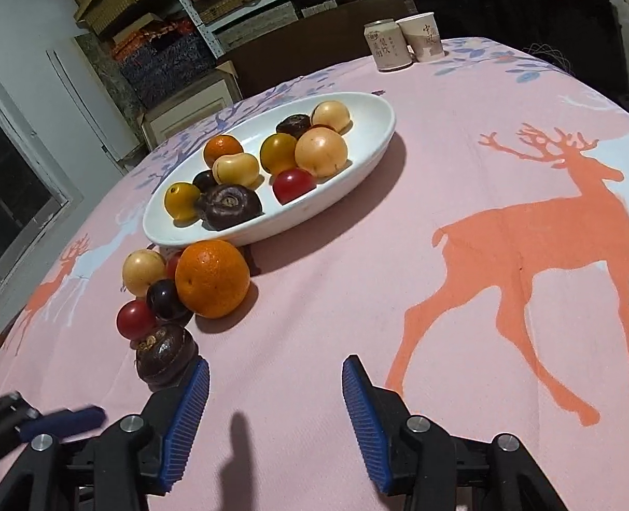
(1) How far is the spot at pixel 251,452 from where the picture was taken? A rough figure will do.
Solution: Approximately 12 centimeters
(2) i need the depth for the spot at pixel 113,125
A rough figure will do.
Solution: Approximately 139 centimeters
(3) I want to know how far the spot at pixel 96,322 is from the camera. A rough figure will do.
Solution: Approximately 25 centimeters
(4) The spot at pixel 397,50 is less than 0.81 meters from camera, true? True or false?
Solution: True
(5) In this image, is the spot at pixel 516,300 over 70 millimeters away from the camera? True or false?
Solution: True
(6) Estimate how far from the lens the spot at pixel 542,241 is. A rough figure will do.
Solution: Approximately 14 centimeters
